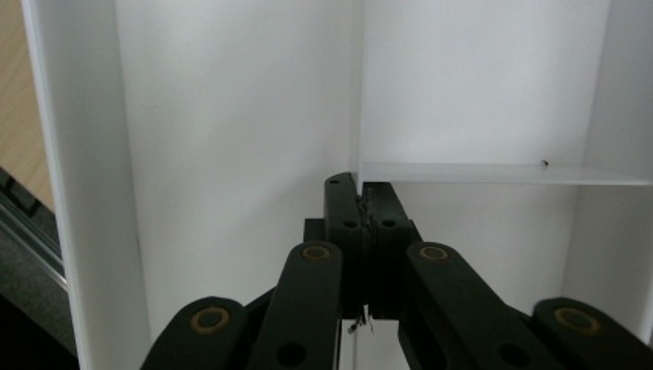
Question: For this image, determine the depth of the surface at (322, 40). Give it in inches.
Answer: 6.4

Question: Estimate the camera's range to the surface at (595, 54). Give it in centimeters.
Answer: 15.2

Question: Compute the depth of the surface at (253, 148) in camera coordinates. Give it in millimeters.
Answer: 170

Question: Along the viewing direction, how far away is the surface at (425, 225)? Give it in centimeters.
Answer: 16.9

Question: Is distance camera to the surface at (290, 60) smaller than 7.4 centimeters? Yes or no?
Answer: no

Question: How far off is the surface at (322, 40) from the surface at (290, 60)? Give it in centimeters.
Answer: 1.8

